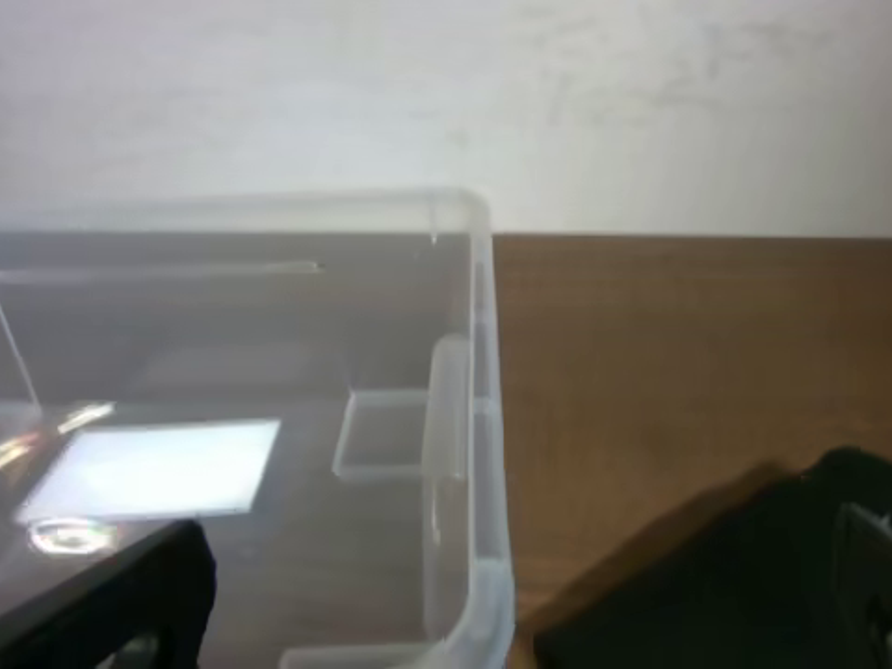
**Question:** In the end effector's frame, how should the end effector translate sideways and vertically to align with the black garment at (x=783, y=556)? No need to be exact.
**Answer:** The gripper should go 14 centimeters right and 15 centimeters down.

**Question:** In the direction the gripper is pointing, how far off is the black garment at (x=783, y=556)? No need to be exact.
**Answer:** 15 centimeters in the pointing direction.

